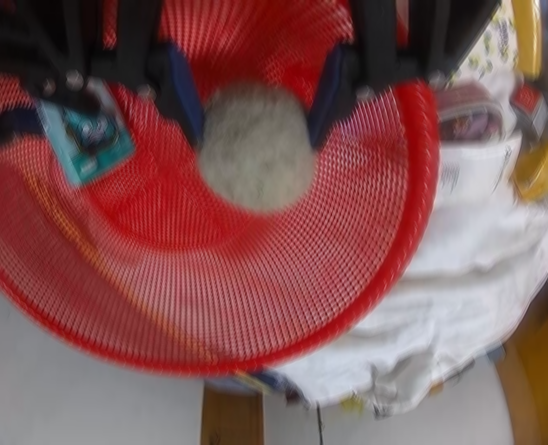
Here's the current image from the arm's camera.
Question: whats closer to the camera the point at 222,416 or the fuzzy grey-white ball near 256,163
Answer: fuzzy grey-white ball near 256,163

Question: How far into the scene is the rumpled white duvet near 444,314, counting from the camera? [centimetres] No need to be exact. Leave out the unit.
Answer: 41

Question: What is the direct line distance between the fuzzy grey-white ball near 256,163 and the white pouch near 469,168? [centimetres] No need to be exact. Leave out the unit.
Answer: 15

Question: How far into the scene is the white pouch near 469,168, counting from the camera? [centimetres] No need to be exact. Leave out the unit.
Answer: 13

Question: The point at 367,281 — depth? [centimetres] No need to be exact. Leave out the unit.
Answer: 17

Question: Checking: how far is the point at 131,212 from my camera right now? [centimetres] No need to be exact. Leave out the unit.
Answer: 21

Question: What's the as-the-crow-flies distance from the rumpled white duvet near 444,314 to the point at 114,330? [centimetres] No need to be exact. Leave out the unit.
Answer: 56

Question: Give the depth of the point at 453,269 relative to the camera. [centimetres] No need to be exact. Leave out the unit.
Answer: 23

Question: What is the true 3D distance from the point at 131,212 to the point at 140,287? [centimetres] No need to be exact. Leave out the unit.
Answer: 8

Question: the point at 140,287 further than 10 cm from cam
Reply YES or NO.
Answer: YES

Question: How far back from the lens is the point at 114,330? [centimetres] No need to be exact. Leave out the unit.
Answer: 19

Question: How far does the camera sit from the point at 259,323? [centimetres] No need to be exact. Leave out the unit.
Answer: 20

